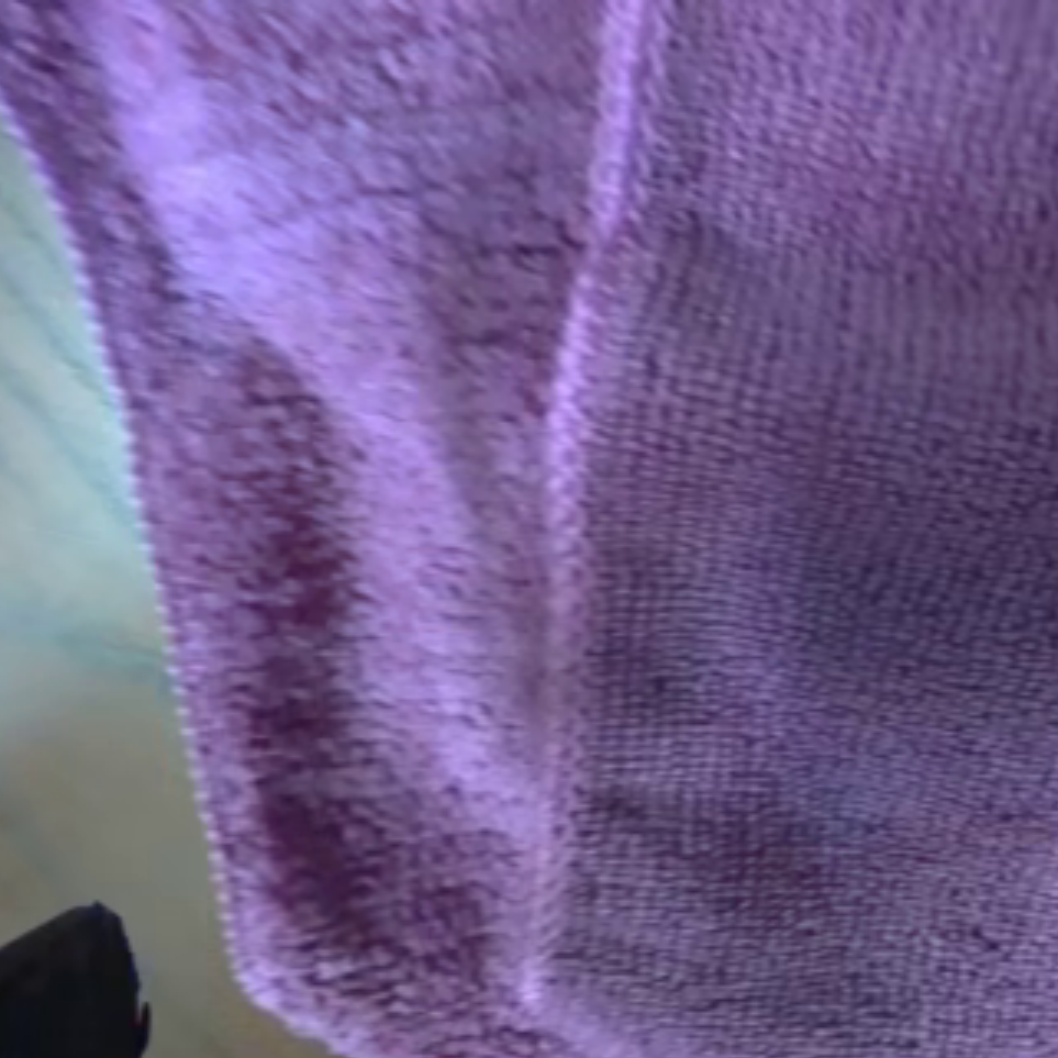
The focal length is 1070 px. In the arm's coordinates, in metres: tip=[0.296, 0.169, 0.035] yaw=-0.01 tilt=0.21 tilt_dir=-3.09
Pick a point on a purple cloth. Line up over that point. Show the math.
Purple cloth: at (881, 538)
Going straight down, the gripper lands at: (661, 830)
Offset right in the picture ≈ 0.020 m
Offset up in the picture ≈ 0.031 m
Picture right, in the arm's axes = (cos(yaw), sin(yaw)) = (cos(-0.01), sin(-0.01)) = (1.000, -0.010)
Picture up, in the arm's axes = (-sin(yaw), cos(yaw)) = (0.010, 1.000)
Move = offset right * picture right + offset up * picture up = 0.020 * (1.000, -0.010) + 0.031 * (0.010, 1.000) = (0.020, 0.031) m
New position = tip + move = (0.296, 0.169) + (0.020, 0.031) = (0.316, 0.200) m
Length of the move = sqrt(0.020^2 + 0.031^2) = 0.037 m
Lined up before the move (within 0.02 m)? 0.037 >= 0.02, so no
